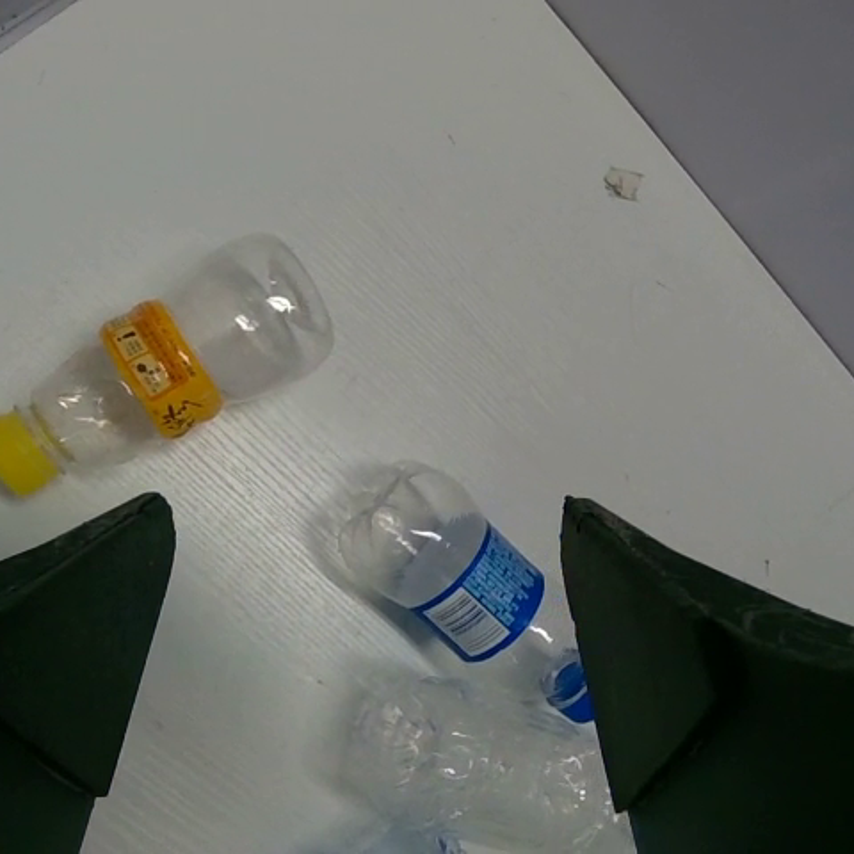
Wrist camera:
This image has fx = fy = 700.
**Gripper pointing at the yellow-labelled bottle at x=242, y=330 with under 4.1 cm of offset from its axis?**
No.

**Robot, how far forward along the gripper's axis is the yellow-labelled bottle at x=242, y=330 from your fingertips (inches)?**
Approx. 5 in.

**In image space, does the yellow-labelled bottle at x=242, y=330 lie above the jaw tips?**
Yes.

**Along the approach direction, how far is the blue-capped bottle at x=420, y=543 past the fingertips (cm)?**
Still 8 cm.

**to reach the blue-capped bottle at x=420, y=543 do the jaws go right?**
Yes.

